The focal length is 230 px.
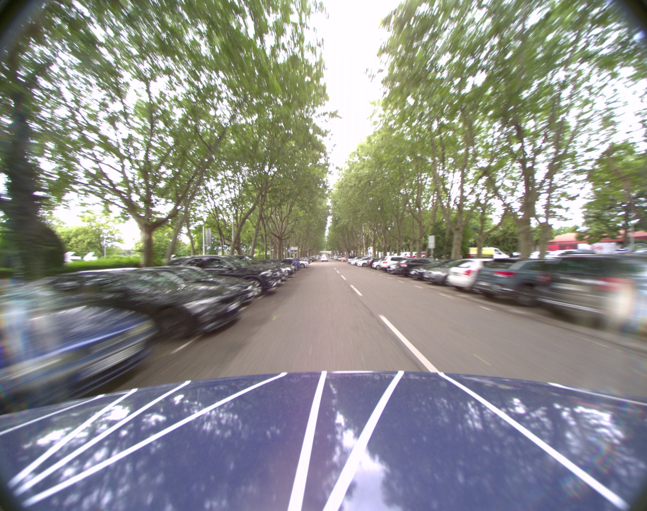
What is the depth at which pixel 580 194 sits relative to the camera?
1864 centimetres

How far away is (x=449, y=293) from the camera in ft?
33.8

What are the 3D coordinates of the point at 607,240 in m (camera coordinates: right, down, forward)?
(42.66, -2.62, 34.22)

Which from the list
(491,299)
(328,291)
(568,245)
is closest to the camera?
(491,299)

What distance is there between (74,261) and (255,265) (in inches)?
582

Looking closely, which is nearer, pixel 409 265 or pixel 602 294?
pixel 602 294

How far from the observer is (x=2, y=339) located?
8.12ft

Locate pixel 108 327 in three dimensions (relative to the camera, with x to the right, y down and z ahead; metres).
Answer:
(-2.98, 0.96, 3.14)

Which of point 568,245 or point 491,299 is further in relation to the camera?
point 568,245

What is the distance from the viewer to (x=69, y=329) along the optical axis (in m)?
2.90

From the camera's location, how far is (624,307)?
445cm

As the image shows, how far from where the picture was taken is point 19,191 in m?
10.7

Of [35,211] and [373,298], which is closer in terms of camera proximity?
[373,298]

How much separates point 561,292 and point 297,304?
713 cm

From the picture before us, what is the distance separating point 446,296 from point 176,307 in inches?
373

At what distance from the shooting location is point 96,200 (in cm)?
2147

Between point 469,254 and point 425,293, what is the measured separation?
27.9 m

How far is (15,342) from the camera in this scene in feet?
8.06

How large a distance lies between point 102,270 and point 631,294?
24.7m

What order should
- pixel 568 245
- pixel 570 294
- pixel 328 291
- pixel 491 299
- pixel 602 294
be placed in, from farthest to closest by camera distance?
pixel 568 245 → pixel 328 291 → pixel 491 299 → pixel 570 294 → pixel 602 294

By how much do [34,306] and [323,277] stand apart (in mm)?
14924

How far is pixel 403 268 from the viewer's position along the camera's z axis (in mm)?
16938

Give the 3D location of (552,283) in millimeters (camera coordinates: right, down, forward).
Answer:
(5704, 639, 5705)
